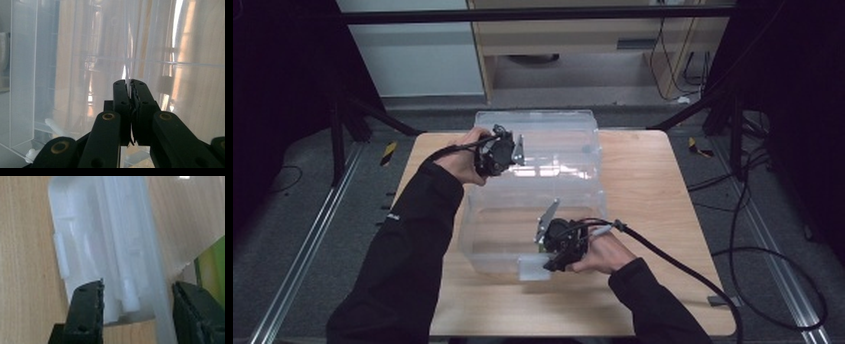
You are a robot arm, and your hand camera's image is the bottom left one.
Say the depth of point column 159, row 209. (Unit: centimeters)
19.1 centimetres
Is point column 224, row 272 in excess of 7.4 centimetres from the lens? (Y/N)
Y
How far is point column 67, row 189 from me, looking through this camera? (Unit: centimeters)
13.9 centimetres
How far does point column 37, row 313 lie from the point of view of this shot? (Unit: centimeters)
18.1 centimetres
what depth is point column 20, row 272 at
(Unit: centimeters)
18.6 centimetres
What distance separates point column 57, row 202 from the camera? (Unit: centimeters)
14.2 centimetres
